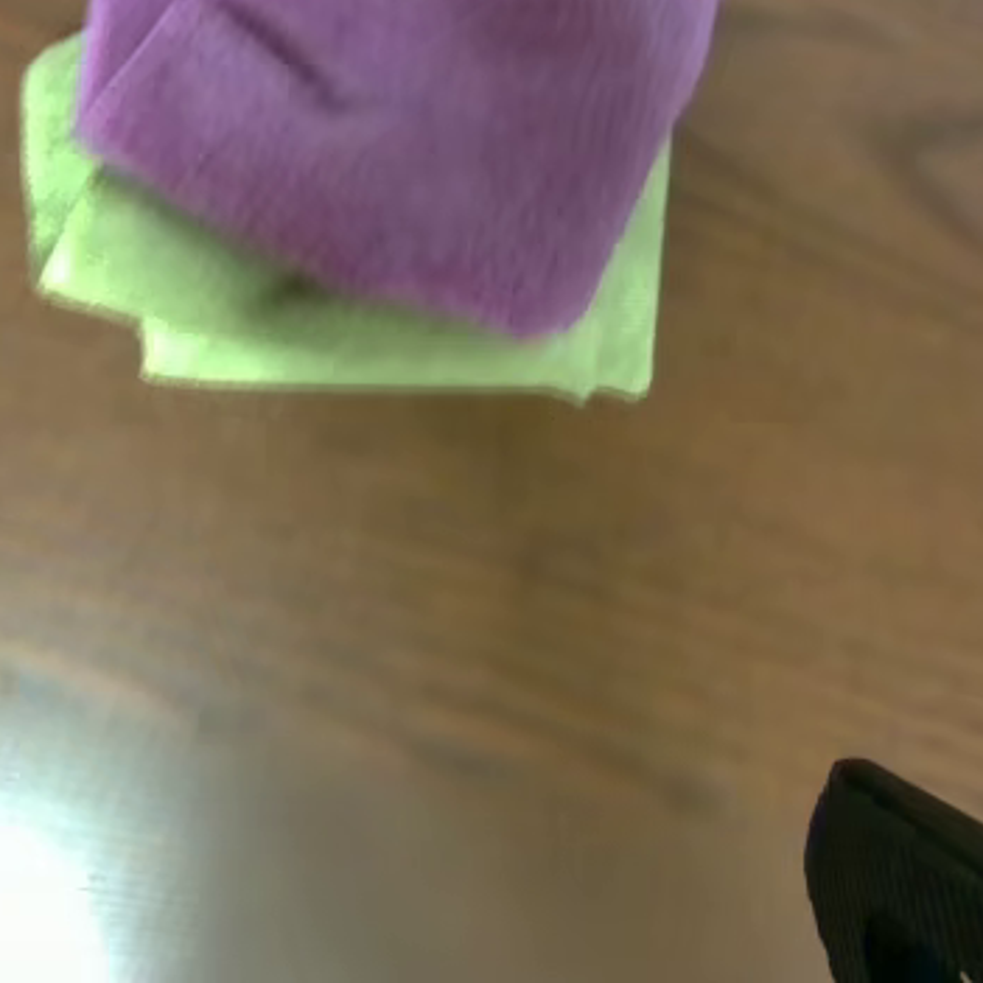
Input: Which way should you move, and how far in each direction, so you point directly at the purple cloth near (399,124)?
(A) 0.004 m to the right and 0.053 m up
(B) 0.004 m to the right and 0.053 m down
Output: A
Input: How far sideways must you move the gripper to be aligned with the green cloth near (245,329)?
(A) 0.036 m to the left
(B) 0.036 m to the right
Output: A
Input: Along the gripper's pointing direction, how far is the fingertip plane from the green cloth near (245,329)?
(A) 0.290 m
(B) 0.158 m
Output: B
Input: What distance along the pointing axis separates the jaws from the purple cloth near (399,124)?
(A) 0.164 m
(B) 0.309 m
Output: A
